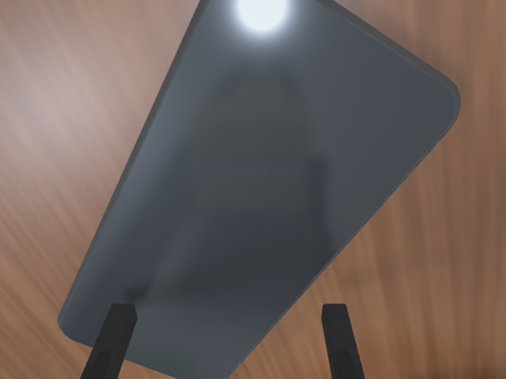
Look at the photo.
Lining the jaws up with the phone at (253, 178) requires a translation of 0in to the right and 2in up.
The side offset from the fingertips to the point at (68, 233) works out to 2in to the left.
To point right at the point at (467, 179), I need to shift 3in to the right and 2in up.
